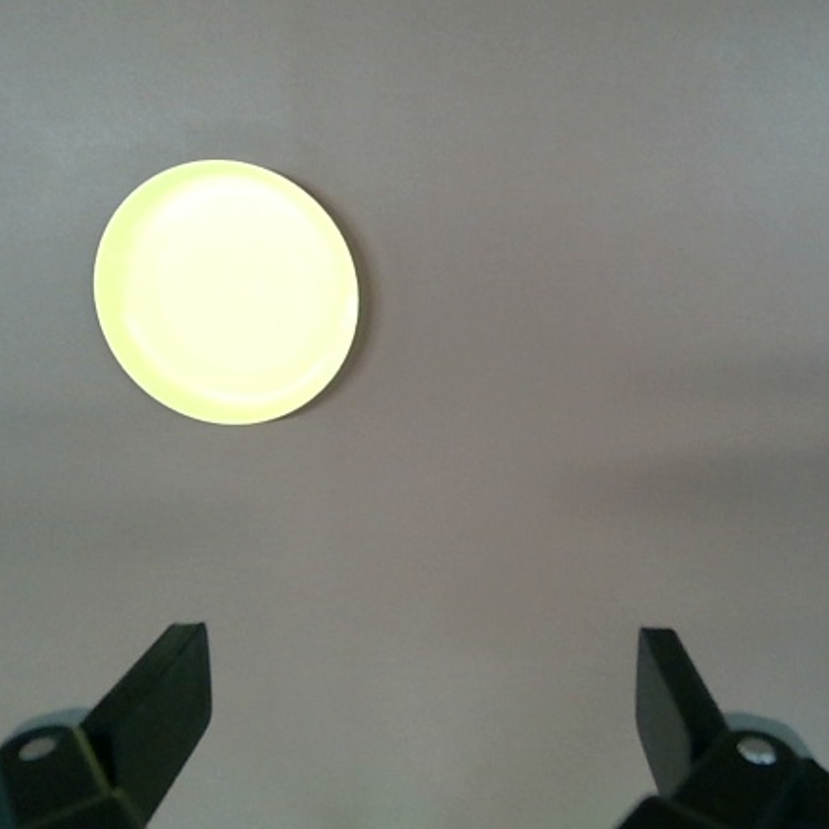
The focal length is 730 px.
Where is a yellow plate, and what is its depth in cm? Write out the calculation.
Position in the image: (226, 284)
Edge pixels: (94, 292), (358, 292)
Span in pixels = 358 - 94 = 264 px
True span ≈ 18.6 cm
Depth = focal length · true span / span in pixels = 730 · 18.6 / 264 = 51.4 cm
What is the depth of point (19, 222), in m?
0.516
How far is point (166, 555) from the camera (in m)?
0.566
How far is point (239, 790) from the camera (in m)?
0.608
